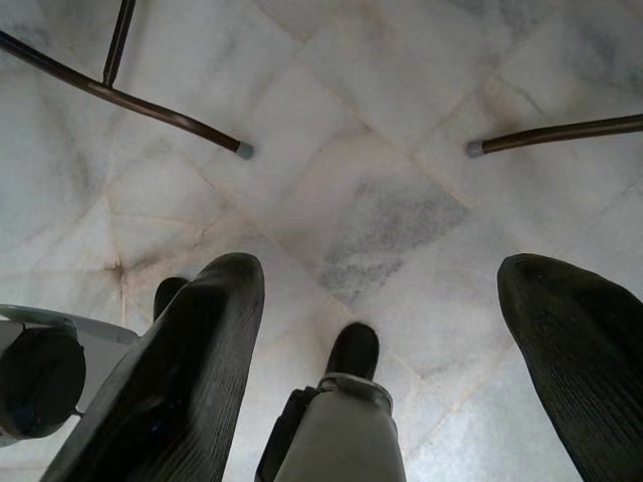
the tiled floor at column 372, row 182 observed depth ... 0.68 m
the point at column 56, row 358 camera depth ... 0.34 m
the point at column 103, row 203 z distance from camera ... 0.73 m
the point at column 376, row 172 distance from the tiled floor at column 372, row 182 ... 0.02 m
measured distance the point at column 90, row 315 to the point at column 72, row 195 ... 0.22 m
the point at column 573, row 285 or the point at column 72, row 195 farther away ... The point at column 72, row 195
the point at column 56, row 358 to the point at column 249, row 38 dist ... 0.63 m
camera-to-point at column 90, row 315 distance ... 0.70 m
